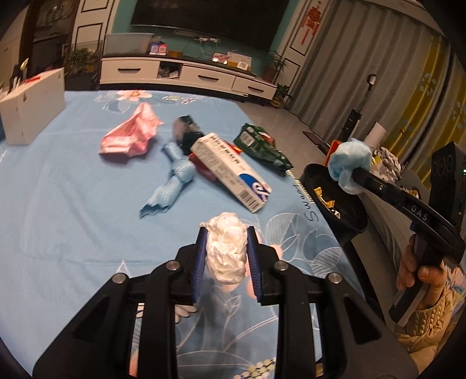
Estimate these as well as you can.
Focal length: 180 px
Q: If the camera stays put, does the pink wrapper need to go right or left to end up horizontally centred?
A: right
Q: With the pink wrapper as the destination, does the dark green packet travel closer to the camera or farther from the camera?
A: closer
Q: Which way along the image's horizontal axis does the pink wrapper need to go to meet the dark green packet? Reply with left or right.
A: right
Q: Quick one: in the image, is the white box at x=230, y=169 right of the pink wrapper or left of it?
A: right
